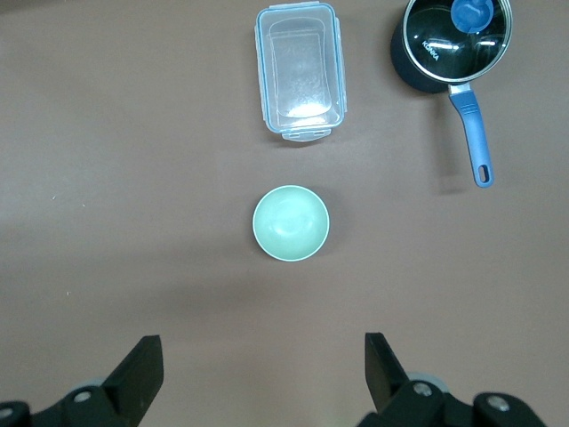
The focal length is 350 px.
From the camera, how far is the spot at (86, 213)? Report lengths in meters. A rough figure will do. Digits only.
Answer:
0.66
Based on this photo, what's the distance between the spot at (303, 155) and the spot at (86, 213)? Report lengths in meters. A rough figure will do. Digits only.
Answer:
0.43
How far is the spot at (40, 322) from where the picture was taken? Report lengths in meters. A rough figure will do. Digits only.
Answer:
0.68
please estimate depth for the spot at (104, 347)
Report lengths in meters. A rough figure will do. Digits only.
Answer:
0.69
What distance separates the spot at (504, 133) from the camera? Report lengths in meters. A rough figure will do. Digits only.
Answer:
0.63
